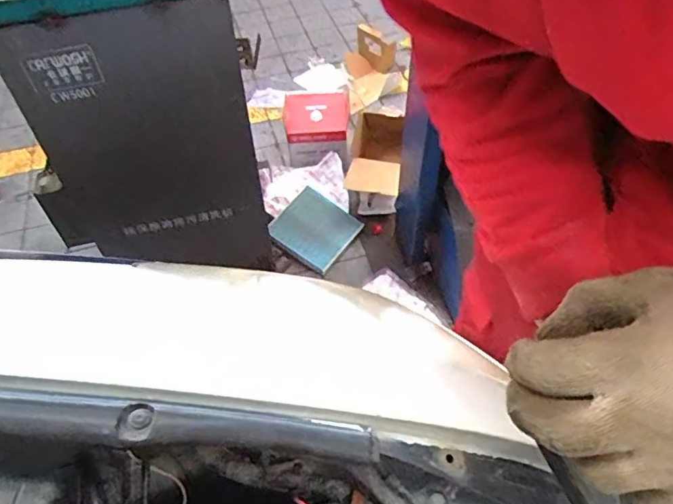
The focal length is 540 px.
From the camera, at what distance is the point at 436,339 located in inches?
24.20

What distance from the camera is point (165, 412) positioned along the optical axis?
0.38 m

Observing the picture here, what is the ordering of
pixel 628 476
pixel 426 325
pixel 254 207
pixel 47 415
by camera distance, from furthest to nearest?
pixel 254 207 > pixel 426 325 > pixel 47 415 > pixel 628 476

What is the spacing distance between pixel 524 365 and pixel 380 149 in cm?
158.7

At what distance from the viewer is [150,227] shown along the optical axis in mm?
1342

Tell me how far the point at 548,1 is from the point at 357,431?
0.30 m

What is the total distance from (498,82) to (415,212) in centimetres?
107.5

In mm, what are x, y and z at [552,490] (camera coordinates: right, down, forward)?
(166, 183, 430)

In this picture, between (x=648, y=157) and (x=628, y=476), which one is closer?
(x=628, y=476)

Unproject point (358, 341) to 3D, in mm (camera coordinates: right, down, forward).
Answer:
(24, 100, 610)

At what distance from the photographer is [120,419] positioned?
0.38m

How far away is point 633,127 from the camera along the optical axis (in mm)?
282

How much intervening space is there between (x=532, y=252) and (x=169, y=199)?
110.5 centimetres

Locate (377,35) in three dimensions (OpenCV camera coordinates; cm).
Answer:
(15.6, -83.5, 206.5)

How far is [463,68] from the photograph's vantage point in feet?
1.15

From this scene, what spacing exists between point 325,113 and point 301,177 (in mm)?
236

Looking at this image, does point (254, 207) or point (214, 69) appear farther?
point (254, 207)

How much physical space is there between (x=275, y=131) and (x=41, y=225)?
2.985 ft

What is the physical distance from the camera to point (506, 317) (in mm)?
655

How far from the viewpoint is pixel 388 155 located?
1811 millimetres

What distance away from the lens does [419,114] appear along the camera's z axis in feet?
4.38

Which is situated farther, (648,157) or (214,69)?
(214,69)

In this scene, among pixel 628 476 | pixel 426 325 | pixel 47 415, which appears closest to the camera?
pixel 628 476
